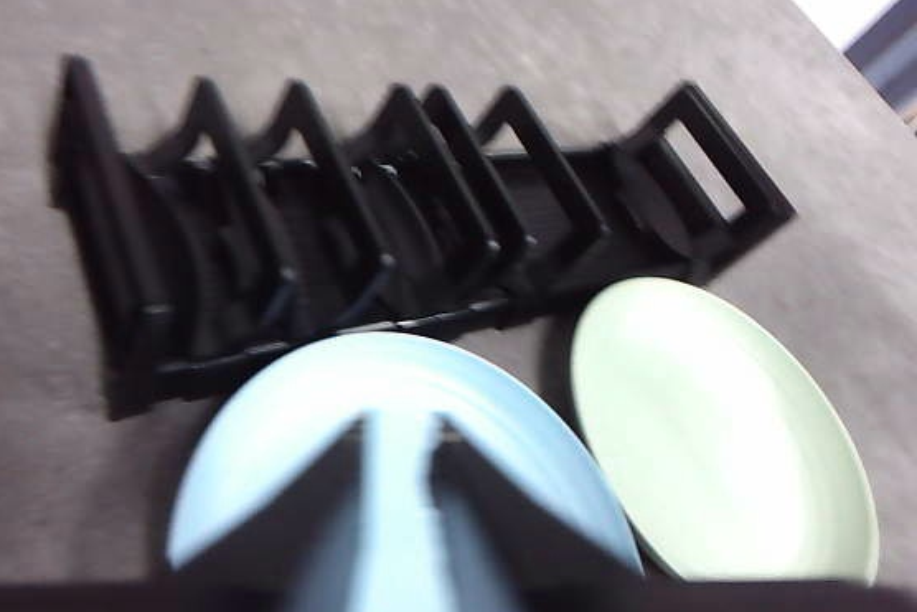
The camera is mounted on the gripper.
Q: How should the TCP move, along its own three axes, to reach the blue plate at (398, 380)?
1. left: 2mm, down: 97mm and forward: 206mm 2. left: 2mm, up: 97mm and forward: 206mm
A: 1.
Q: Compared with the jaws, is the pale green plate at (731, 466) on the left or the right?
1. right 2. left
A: 1.
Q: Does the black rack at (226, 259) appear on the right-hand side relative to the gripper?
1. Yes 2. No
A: 2.
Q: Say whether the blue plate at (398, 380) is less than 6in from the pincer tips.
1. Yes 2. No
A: 2.
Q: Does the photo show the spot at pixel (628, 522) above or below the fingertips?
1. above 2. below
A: 2.
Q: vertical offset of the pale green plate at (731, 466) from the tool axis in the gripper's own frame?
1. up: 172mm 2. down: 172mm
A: 2.
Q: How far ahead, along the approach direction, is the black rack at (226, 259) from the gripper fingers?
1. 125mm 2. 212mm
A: 2.
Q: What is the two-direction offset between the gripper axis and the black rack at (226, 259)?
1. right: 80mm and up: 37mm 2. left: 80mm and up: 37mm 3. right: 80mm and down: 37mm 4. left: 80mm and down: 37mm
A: 4.
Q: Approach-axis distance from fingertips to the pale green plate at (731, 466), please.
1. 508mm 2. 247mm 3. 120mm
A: 2.
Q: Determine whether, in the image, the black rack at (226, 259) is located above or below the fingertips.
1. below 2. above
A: 2.
